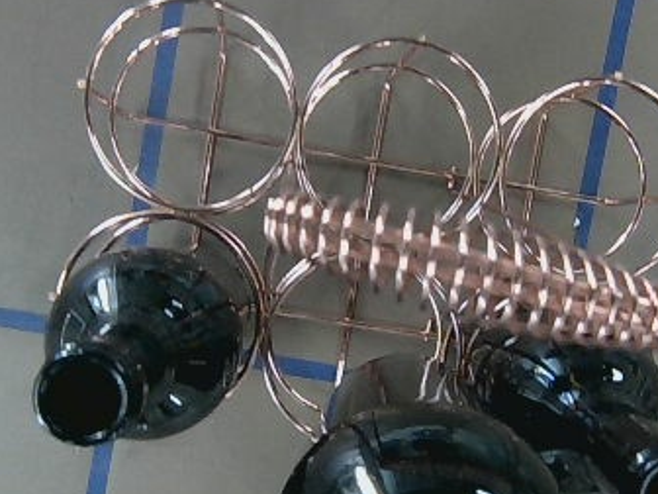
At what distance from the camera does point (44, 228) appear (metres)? 0.487
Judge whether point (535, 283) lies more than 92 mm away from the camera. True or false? True
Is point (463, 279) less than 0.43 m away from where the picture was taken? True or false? True
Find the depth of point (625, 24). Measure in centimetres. 49.1
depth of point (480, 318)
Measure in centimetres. 18.2
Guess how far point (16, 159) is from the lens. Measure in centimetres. 48.6
